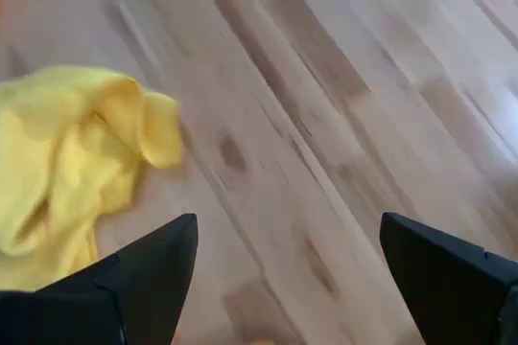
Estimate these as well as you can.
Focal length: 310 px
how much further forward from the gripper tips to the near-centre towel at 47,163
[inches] ~4.7 in
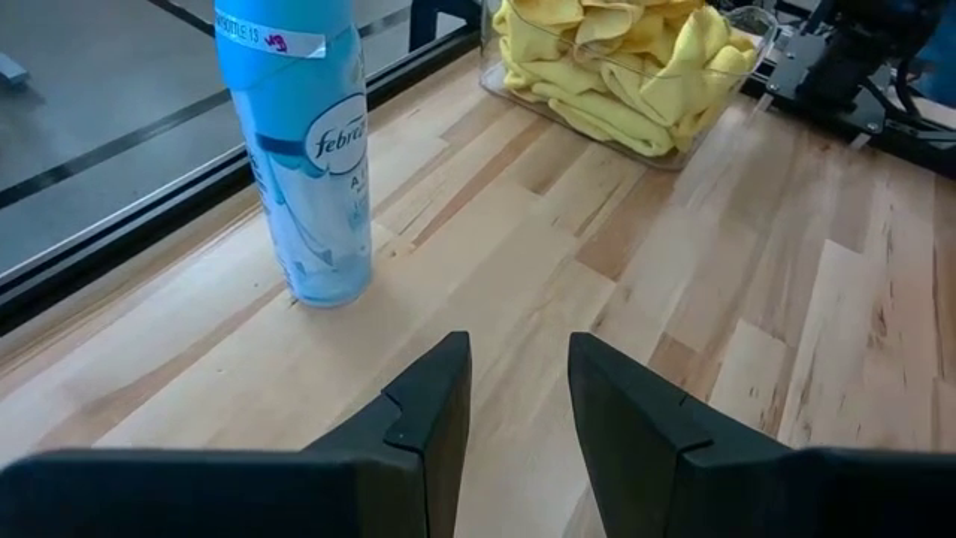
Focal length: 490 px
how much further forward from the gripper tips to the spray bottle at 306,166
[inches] ~5.2 in
